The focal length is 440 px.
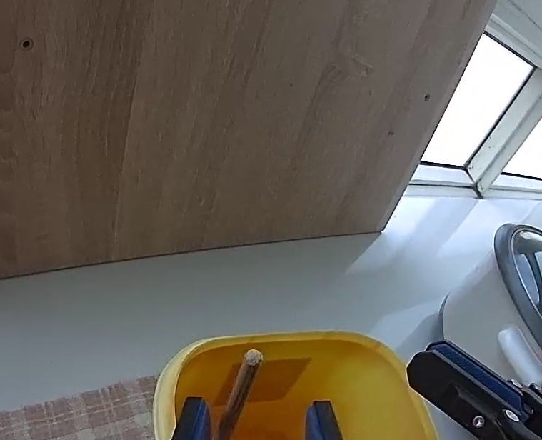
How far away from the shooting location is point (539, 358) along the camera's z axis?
1.044 ft

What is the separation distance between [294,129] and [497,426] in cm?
32.9

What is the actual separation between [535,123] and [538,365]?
663 millimetres

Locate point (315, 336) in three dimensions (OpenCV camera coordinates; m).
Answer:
(0.025, 0.063, 0.235)

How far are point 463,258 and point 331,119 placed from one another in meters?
0.378

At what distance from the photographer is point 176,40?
0.302 meters

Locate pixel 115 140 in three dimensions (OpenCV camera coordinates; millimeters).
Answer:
(-120, -66, 327)

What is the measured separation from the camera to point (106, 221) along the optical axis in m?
0.367

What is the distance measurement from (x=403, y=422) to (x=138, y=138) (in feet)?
0.918

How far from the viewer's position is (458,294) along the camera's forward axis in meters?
0.461

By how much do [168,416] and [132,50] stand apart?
0.804 ft

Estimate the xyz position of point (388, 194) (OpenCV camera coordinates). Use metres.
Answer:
(0.153, -0.036, 0.565)

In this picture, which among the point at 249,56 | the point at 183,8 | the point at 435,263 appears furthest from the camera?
the point at 435,263

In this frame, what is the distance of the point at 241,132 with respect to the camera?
1.269ft

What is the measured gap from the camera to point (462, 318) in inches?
16.70

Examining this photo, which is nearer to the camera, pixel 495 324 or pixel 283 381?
pixel 283 381

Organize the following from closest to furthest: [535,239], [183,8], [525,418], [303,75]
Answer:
[525,418] → [183,8] → [303,75] → [535,239]

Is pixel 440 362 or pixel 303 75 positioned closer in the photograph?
pixel 440 362

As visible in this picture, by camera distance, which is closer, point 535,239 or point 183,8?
point 183,8

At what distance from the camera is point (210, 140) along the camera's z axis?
14.79 inches

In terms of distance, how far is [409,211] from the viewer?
0.700m

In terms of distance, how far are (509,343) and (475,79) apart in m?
0.558

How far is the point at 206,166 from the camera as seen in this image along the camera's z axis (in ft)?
1.280
